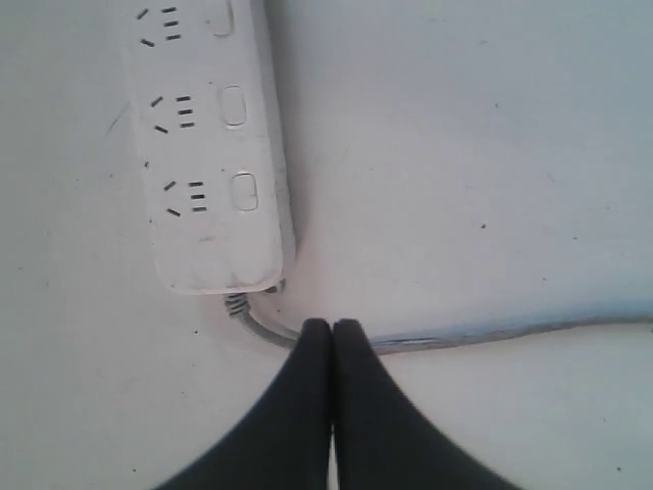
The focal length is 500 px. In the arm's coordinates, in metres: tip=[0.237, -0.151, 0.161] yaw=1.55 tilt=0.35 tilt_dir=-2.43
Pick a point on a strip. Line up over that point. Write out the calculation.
Strip: pixel (209, 153)
Spot straight below the gripper: (393, 259)
Error right in the image ≈ -0.085 m
Error up in the image ≈ 0.052 m
Image right, in the arm's axes = (cos(yaw), sin(yaw)) = (cos(1.55), sin(1.55)) = (0.021, 1.000)
Image up, in the arm's axes = (-sin(yaw), cos(yaw)) = (-1.000, 0.021)
Move = error right * image right + error up * image up = -0.085 * (0.021, 1.000) + 0.052 * (-1.000, 0.021) = (-0.054, -0.084) m
Goal = tip + move = (0.237, -0.151) + (-0.054, -0.084) = (0.183, -0.235) m
Length of the move = sqrt((-0.054)^2 + (-0.084)^2) = 0.100 m
Lined up before the move (within 0.02 m)? 0.100 >= 0.02, so no
